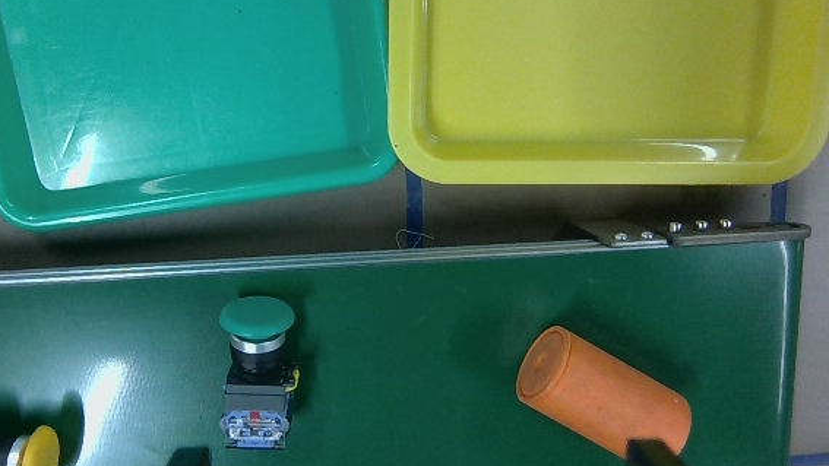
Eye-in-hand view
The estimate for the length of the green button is 0.039 m.
